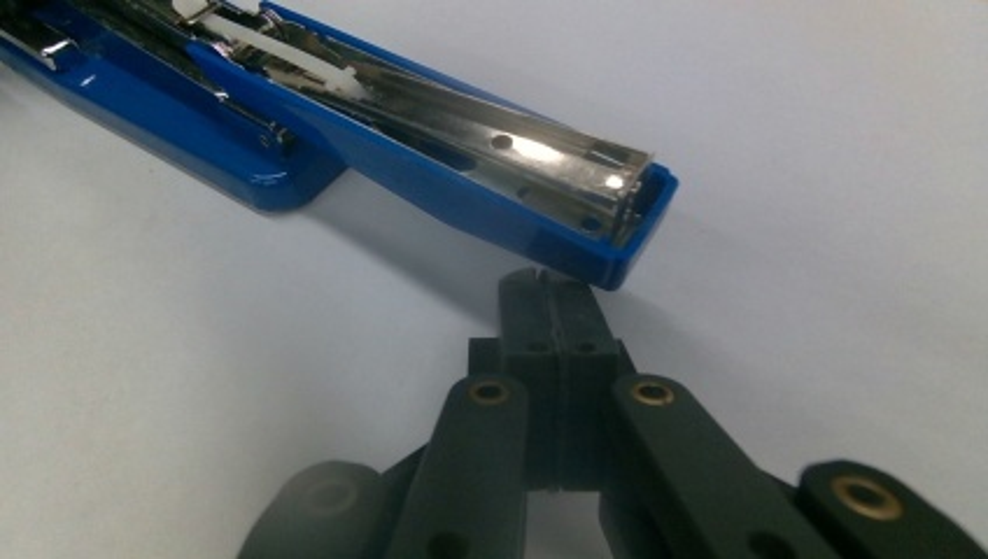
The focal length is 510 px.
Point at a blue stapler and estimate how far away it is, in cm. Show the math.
Pixel: (252, 94)
Edge pixels: (292, 208), (360, 39)
Span in pixels = √((360 − 292)² + (208 − 39)²) = 182 px
Actual span ≈ 4.4 cm
Depth = focal length × actual span / span in pixels = 510 × 4.4 / 182 = 12.3 cm
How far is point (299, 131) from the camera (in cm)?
11.6
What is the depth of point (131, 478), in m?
0.096
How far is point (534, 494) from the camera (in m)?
0.095
